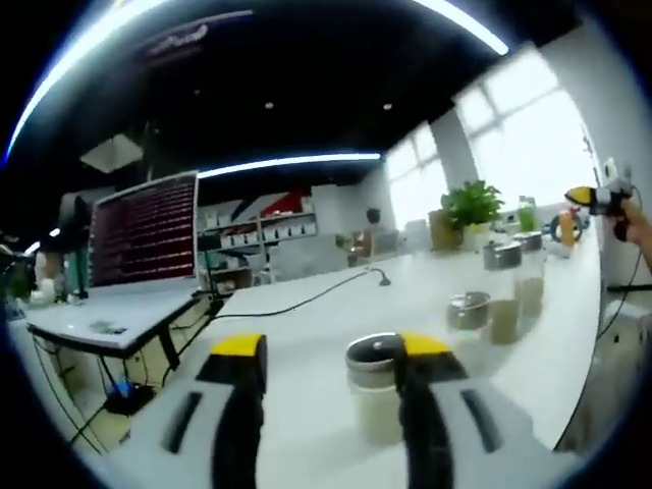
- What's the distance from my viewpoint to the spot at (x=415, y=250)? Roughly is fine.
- 113 cm.
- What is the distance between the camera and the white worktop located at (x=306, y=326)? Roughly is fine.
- 42 cm.
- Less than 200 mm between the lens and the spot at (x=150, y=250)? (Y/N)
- N.
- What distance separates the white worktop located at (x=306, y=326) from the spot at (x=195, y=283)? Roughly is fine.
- 24 cm.
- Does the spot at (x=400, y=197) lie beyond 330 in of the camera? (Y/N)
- N.
